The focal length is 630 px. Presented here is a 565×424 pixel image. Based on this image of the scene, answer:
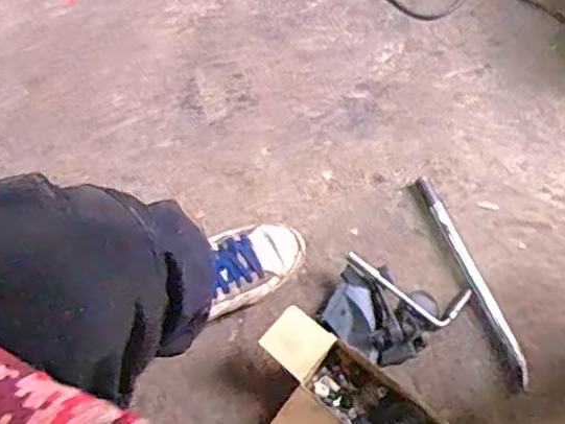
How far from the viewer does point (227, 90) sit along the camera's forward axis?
0.961 metres

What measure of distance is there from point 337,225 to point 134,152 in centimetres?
32.0

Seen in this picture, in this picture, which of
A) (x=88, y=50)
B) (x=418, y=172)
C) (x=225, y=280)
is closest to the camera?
(x=225, y=280)

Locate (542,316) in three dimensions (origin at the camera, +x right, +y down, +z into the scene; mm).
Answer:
(345, 139, 818)

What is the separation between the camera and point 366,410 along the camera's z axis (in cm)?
77.5

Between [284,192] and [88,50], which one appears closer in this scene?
[284,192]

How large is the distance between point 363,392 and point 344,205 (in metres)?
0.263

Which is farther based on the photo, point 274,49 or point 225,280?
point 274,49

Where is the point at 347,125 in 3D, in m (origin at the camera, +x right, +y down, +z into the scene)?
(0.098, -0.130, 0.941)

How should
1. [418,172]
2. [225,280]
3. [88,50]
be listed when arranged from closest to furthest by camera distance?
[225,280] → [418,172] → [88,50]

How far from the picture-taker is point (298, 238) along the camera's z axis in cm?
84.7

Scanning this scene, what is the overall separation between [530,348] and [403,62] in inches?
18.32

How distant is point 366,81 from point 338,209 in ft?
0.708

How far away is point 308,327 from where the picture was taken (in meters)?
0.750

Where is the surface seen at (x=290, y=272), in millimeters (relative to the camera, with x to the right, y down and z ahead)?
(11, 79, 826)

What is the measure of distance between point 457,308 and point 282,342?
0.809 feet

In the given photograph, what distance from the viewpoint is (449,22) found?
1.000 m

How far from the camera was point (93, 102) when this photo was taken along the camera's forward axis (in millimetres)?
968

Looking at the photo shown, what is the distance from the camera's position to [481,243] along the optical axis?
85.5 centimetres

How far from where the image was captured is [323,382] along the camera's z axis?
790mm

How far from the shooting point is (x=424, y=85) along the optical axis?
95.4 centimetres

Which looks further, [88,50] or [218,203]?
[88,50]

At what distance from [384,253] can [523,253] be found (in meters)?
0.192
